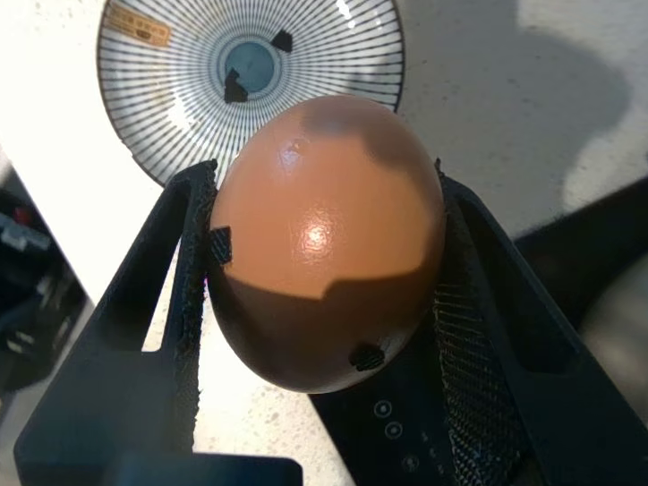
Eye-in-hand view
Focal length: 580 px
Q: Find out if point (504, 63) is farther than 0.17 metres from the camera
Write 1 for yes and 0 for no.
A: 1
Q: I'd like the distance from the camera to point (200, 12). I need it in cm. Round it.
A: Approx. 33 centimetres
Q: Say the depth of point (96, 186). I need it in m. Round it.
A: Approx. 0.35 metres
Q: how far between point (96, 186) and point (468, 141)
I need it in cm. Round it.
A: Approx. 24 centimetres
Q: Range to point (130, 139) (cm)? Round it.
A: Approx. 33 centimetres
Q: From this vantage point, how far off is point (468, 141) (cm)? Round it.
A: Approx. 38 centimetres
